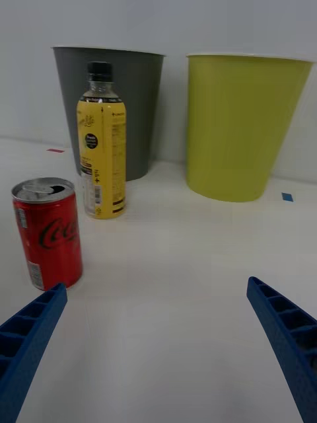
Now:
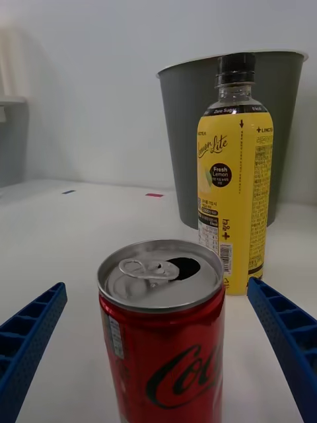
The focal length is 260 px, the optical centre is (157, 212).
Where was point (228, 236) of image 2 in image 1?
[98, 180]
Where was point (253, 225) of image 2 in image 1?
[113, 173]
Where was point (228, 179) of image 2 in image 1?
[95, 144]
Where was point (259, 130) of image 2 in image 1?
[113, 114]
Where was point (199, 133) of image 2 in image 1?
[77, 111]
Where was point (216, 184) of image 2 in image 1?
[89, 147]
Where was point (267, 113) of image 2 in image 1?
[121, 103]
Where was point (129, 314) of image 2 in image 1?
[28, 204]
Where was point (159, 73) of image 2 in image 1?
[54, 48]
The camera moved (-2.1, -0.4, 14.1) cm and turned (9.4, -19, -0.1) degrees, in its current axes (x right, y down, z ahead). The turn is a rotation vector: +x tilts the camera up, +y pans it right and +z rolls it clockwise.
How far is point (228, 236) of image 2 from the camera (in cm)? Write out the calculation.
Same point in image 1: (98, 180)
Lens distortion: small
Without the rotation = (98, 180) rotated by (-9.4, 19, 0.1) degrees = (186, 223)
Parallax in x = 186 - 228 = -42 px
Pixels from centre = 186 - 157 = 29 px
Depth = (focal length · move right - pixels from centre · move ahead) / parallax = (260 · (-2.1) - 29 · 14.1) / (-42) = (-546 - 408.9) / (-42) = -954.9 / (-42) = 22.7 cm
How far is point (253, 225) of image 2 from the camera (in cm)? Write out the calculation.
Same point in image 1: (113, 173)
Lens distortion: small
Without the rotation = (113, 173) rotated by (-9.4, 19, 0.1) degrees = (200, 216)
Parallax in x = 200 - 253 = -53 px
Pixels from centre = 200 - 157 = 43 px
Depth = (focal length · move right - pixels from centre · move ahead) / parallax = (260 · (-2.1) - 43 · 14.1) / (-53) = (-546 - 606.3) / (-53) = -1152.3 / (-53) = 21.7 cm
